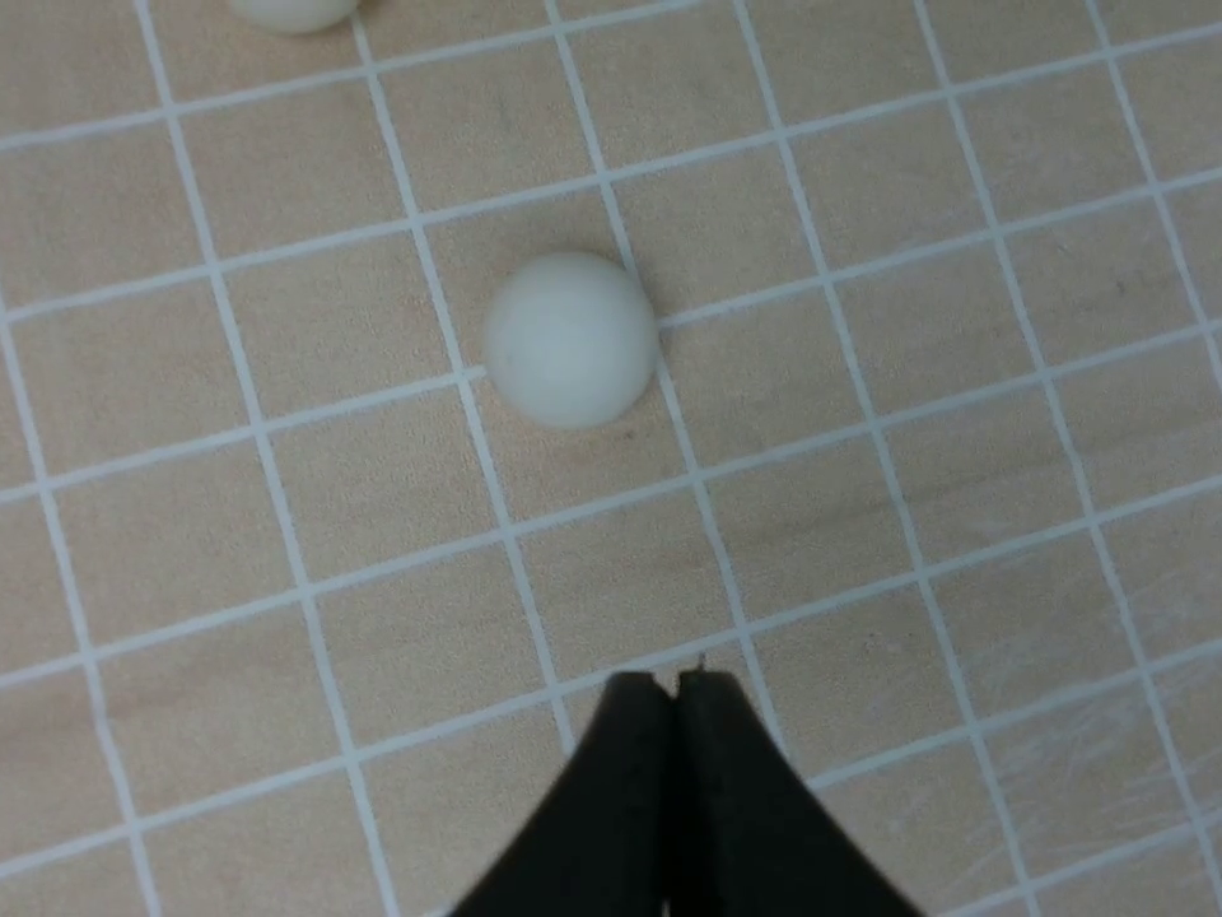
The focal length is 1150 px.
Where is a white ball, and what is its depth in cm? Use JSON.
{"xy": [570, 339], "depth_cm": 24.7}
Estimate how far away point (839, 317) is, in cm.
29.3
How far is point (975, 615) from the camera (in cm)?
28.7
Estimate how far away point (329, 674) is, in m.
0.26
